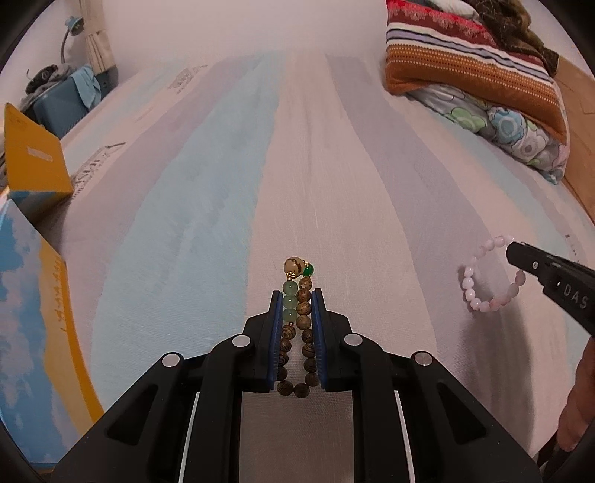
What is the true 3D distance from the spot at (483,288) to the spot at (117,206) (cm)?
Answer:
44.2
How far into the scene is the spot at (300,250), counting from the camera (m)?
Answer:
0.198
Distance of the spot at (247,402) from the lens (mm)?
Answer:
124
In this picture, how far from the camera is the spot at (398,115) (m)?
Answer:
0.445
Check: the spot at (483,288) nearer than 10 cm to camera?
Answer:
No
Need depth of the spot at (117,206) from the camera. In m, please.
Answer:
0.229
